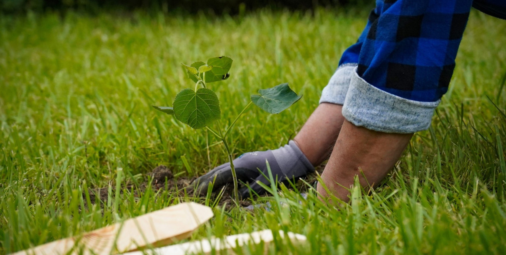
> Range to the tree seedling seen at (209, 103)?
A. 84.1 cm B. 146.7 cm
A
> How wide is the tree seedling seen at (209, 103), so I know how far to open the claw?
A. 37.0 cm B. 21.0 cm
B
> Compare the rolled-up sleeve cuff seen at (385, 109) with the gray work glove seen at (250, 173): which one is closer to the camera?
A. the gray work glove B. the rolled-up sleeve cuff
B
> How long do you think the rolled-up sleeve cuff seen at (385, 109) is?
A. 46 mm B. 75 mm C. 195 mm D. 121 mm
D
